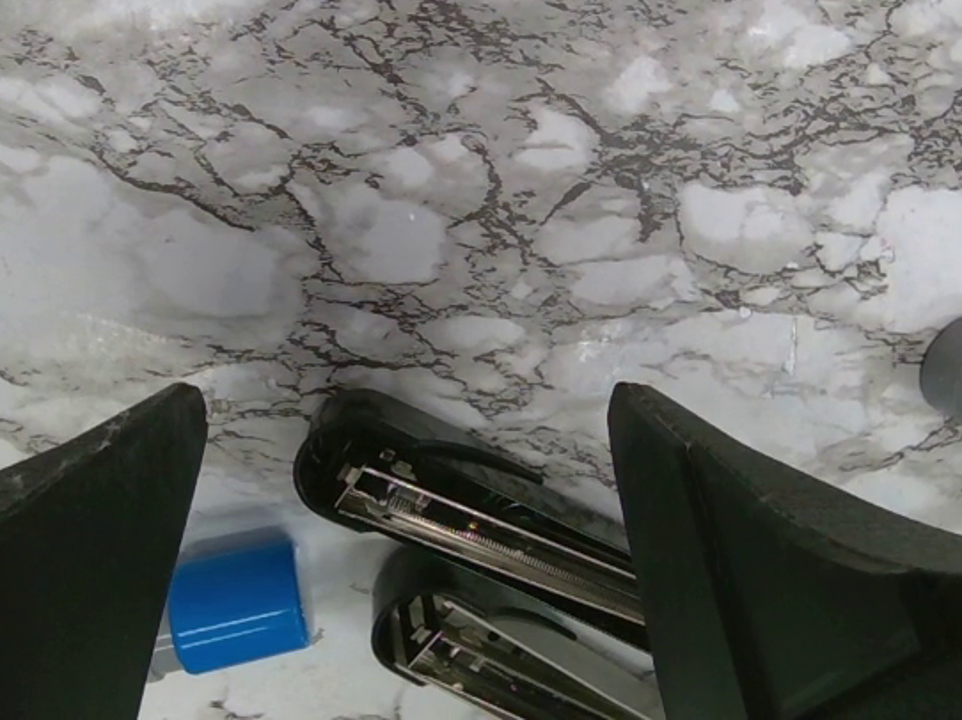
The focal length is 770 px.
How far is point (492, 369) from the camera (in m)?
0.202
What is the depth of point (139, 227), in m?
0.176
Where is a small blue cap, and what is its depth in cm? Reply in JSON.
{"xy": [233, 591], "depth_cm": 18.7}
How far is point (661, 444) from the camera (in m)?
0.119
